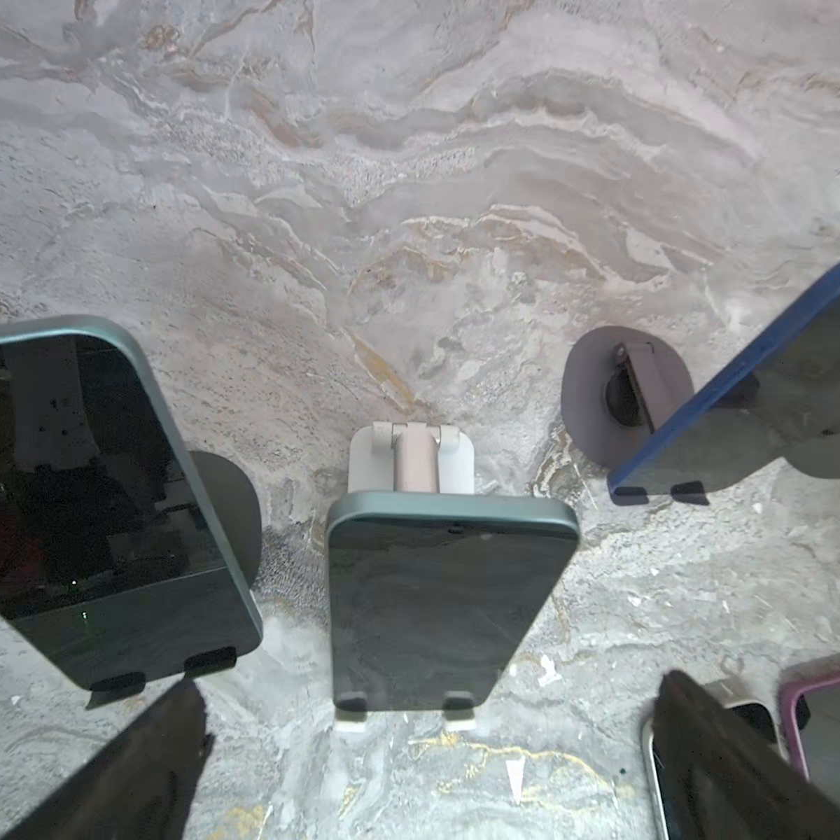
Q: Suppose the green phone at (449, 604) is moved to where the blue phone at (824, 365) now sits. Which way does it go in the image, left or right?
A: right
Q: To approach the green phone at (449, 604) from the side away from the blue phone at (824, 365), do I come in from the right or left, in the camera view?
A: left
